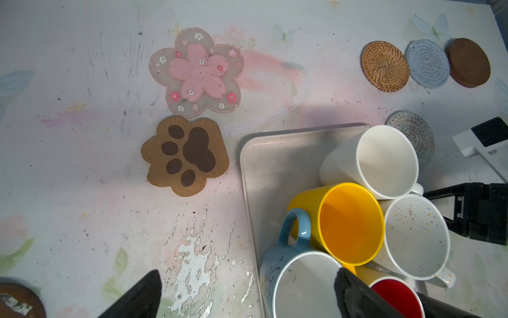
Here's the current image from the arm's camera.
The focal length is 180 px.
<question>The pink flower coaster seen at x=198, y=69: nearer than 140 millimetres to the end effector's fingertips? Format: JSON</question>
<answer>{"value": false}</answer>
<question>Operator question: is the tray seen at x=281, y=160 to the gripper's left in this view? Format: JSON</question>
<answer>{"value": false}</answer>
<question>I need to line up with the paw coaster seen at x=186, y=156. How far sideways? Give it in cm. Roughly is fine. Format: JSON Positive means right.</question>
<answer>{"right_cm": -9}</answer>
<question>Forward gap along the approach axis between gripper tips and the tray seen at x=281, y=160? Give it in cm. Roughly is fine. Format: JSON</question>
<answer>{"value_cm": 21}</answer>
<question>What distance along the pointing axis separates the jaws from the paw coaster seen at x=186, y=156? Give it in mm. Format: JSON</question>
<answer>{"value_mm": 193}</answer>
